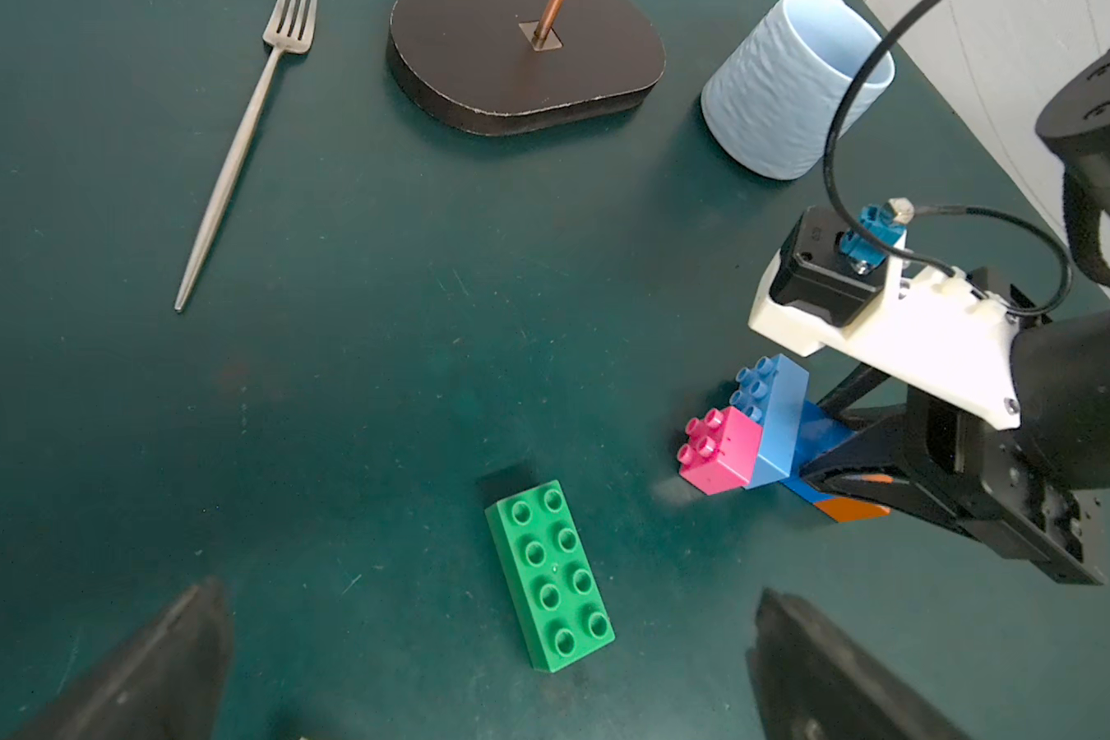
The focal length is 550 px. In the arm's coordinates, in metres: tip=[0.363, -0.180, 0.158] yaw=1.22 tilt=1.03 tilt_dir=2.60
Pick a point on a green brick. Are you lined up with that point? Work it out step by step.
Green brick: pixel (552, 581)
Spot straight below the gripper: (380, 646)
Offset right in the picture ≈ 0.065 m
Offset up in the picture ≈ 0.022 m
Picture right, in the arm's axes = (cos(yaw), sin(yaw)) = (cos(1.22), sin(1.22)) = (0.344, 0.939)
Picture up, in the arm's axes = (-sin(yaw), cos(yaw)) = (-0.939, 0.344)
Move = offset right × picture right + offset up × picture up = 0.065 × (0.344, 0.939) + 0.022 × (-0.939, 0.344) = (0.002, 0.069) m
New position = tip + move = (0.363, -0.180) + (0.002, 0.069) = (0.365, -0.111) m
Length of the move = √(0.002² + 0.069²) = 0.069 m
Lined up (within 0.02 m)? 0.069 ≥ 0.02, so no
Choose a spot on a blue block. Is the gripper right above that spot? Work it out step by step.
Blue block: pixel (771, 386)
Spot straight below the gripper: (380, 646)
Offset right in the picture ≈ 0.186 m
Offset up in the picture ≈ 0.111 m
Picture right, in the arm's axes = (cos(yaw), sin(yaw)) = (cos(1.22), sin(1.22)) = (0.344, 0.939)
Picture up, in the arm's axes = (-sin(yaw), cos(yaw)) = (-0.939, 0.344)
Move = offset right × picture right + offset up × picture up = 0.186 × (0.344, 0.939) + 0.111 × (-0.939, 0.344) = (-0.040, 0.213) m
New position = tip + move = (0.363, -0.180) + (-0.040, 0.213) = (0.323, 0.033) m
Length of the move = √((-0.040)² + 0.213²) = 0.217 m
Lined up (within 0.02 m)? 0.217 ≥ 0.02, so no
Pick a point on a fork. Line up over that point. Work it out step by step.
Fork: pixel (289, 33)
Spot straight below the gripper: (380, 646)
Offset right in the picture ≈ -0.088 m
Offset up in the picture ≈ 0.303 m
Picture right, in the arm's axes = (cos(yaw), sin(yaw)) = (cos(1.22), sin(1.22)) = (0.344, 0.939)
Picture up, in the arm's axes = (-sin(yaw), cos(yaw)) = (-0.939, 0.344)
Move = offset right × picture right + offset up × picture up = -0.088 × (0.344, 0.939) + 0.303 × (-0.939, 0.344) = (-0.315, 0.022) m
New position = tip + move = (0.363, -0.180) + (-0.315, 0.022) = (0.048, -0.158) m
Length of the move = √((-0.315)² + 0.022²) = 0.316 m
Lined up before moving (within 0.02 m)? 0.316 ≥ 0.02, so no
